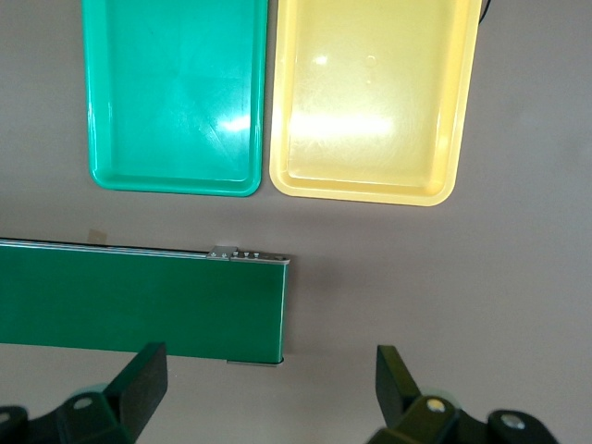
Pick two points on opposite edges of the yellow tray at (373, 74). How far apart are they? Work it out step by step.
True span ≈ 26.5 cm
Opposite edges: (273, 91), (465, 103)
Span in pixels = √((465 − 273)² + (103 − 91)²) = 192 px
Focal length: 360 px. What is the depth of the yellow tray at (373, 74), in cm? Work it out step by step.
Depth = focal length × true span ÷ span in pixels = 360 × 26.5 ÷ 192 = 49.7 cm
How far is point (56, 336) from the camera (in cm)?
51.6
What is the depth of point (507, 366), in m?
0.581
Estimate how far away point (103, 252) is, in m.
0.495
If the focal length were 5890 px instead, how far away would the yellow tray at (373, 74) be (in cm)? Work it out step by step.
Depth = focal length × true span ÷ span in pixels = 5890 × 26.5 ÷ 192 = 812.9 cm
